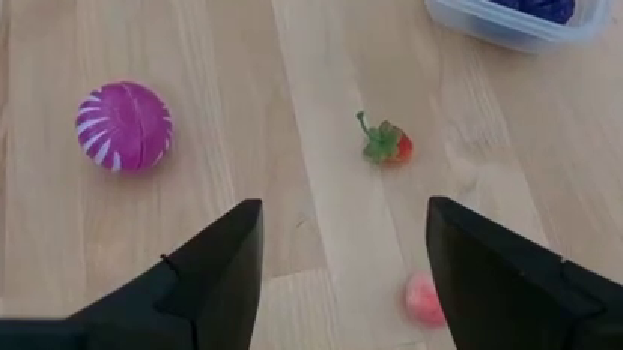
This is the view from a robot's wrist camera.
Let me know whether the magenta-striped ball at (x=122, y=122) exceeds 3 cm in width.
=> yes
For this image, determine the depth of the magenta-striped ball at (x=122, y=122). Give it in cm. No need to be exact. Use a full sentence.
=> The estimated depth of the magenta-striped ball at (x=122, y=122) from the camera is 28 cm.
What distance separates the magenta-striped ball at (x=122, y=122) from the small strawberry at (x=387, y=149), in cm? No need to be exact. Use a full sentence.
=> Between the magenta-striped ball at (x=122, y=122) and the small strawberry at (x=387, y=149), the distance is 16 cm.
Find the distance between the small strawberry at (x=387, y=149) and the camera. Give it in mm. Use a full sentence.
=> Along the camera's viewing axis, the small strawberry at (x=387, y=149) is 306 mm out.
